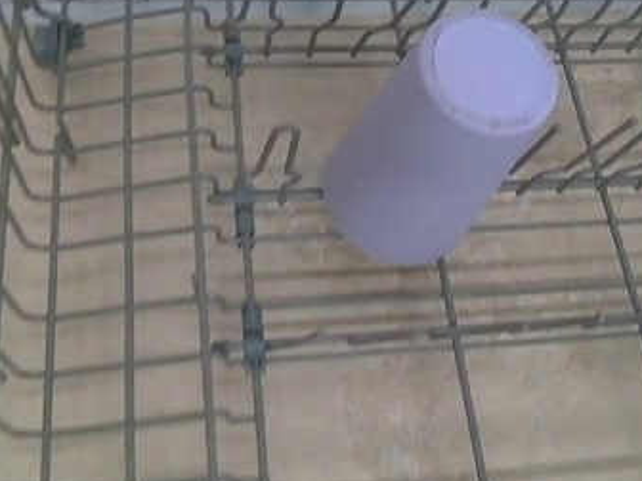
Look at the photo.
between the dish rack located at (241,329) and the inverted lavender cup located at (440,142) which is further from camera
The dish rack is the more distant one.

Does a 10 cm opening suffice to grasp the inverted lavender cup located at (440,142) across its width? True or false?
true

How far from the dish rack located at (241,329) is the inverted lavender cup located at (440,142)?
The distance is about 17.2 cm.

